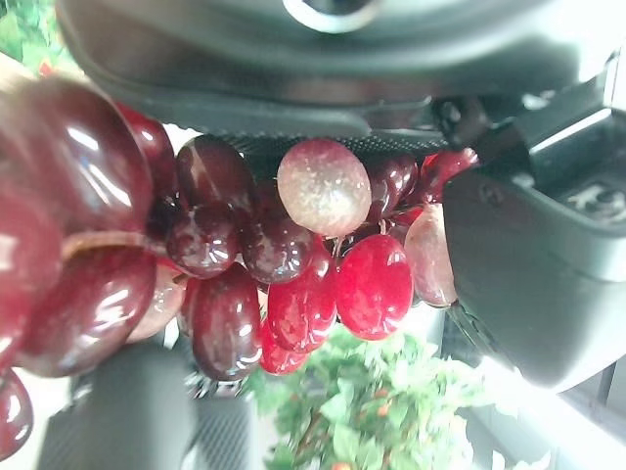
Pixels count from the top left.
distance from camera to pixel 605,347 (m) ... 0.06
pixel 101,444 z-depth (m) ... 0.08
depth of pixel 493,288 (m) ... 0.07
